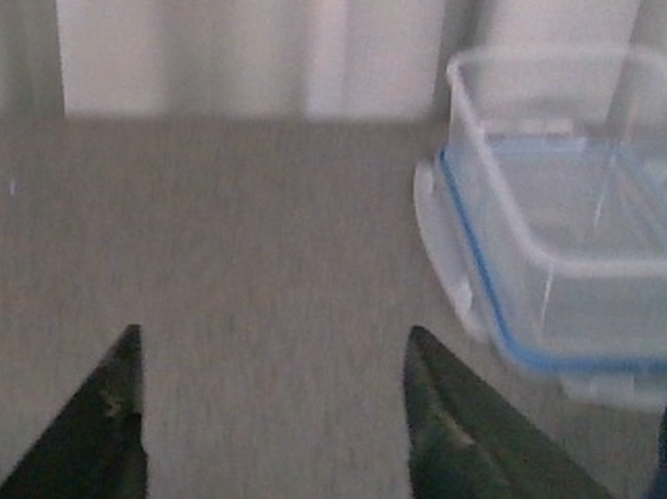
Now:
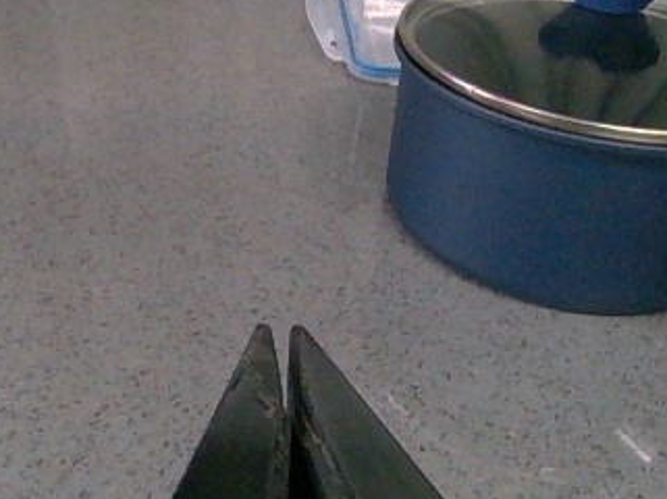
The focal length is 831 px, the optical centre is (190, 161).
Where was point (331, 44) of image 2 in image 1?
[463, 296]
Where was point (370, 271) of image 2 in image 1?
out of view
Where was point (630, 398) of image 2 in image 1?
out of view
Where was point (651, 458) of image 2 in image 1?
out of view
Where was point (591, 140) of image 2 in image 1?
out of view
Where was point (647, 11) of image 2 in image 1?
out of view
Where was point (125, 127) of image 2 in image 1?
[216, 492]
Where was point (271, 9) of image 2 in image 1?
[366, 213]
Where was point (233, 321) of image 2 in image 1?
out of view
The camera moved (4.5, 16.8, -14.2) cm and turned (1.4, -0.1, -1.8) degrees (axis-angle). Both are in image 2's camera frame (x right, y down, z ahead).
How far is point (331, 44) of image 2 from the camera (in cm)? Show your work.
In image 1: (463, 296)
Lens distortion: small
Corrected for the turn = (463, 296) rotated by (-1.4, 0.1, 1.8) degrees = (461, 326)
Parallax in y = 326 - 44 = 282 px
Pixels from centre = 326 - 161 = 165 px
Depth = (focal length × move down - pixels from centre × move ahead) / parallax = (831 × 16.8 - 165 × (-14.2)) / 282 = (13960.8 - (-2343)) / 282 = 16303.8 / 282 = 57.8 cm
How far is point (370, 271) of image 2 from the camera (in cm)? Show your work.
In image 1: out of view, so can't triangulate
Estimated depth ≈ 36.9 cm
